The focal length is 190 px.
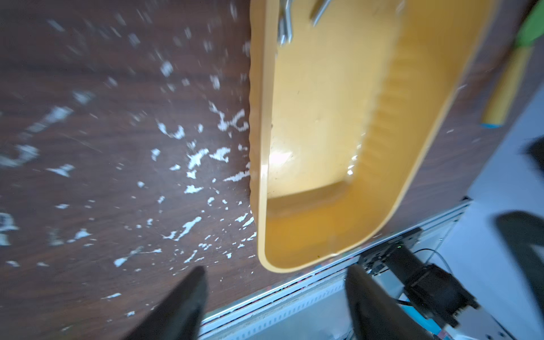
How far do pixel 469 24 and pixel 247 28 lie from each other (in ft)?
0.518

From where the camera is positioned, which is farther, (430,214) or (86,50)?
(430,214)

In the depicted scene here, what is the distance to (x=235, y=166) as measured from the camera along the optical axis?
0.602 ft

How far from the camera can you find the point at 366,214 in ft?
0.745

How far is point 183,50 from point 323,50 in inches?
4.34

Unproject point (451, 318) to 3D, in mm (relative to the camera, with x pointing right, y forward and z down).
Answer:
(295, 317, 236)

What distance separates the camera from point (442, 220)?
1.705ft

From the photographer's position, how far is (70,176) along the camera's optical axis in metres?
0.134

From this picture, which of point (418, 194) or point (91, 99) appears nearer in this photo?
point (91, 99)

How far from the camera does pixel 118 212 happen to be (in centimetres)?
16.0

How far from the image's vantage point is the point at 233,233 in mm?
226

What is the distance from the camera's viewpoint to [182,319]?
72mm

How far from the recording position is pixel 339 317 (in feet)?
1.868

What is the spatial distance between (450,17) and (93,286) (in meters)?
0.379

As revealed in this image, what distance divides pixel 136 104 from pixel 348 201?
23.8 centimetres

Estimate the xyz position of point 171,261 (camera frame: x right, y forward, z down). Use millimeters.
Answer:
(-112, 209, 96)

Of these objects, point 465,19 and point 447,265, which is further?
point 447,265

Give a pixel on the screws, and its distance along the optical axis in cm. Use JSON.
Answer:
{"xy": [285, 26], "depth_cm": 14.1}
